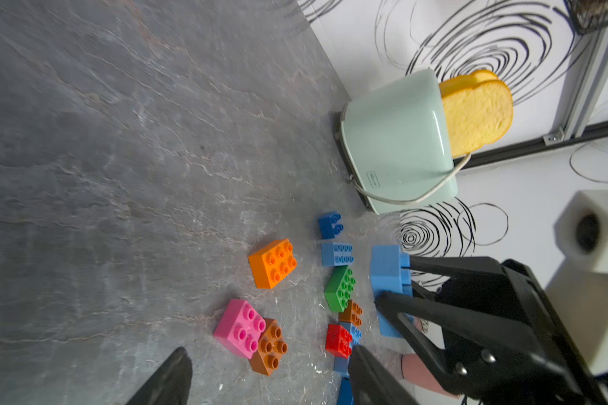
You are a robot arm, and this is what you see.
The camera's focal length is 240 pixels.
**Would a line sliding down from the top of the photo reach the pink brick @ (241, 326) before the orange brick @ (272, 262)? Format: JSON**
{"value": "no"}

**With y measured upward from the image's bottom edge, is the y of the orange brick @ (272, 262) greater than the y of the pink brick @ (241, 326)? Format: JSON**
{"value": "yes"}

